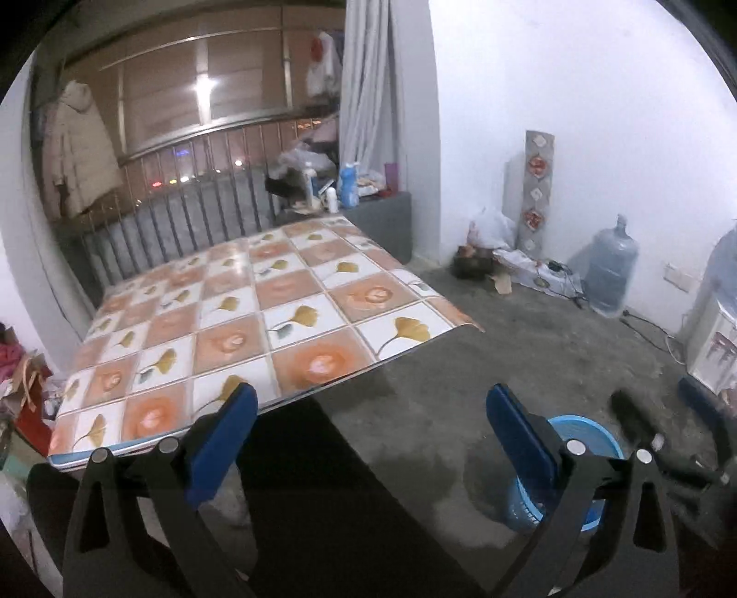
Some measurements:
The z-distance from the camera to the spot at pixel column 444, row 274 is 52.4 in.
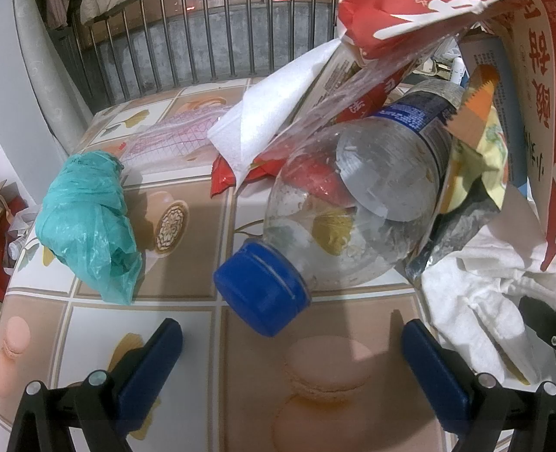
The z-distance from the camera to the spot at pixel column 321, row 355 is 3.9 in.
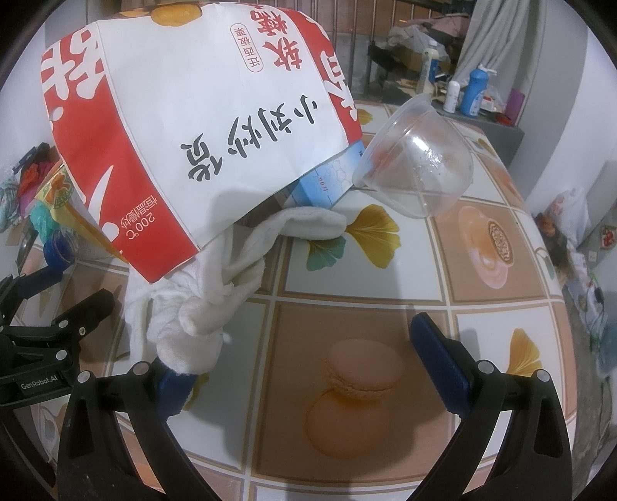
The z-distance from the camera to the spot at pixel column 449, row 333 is 4.7 in.
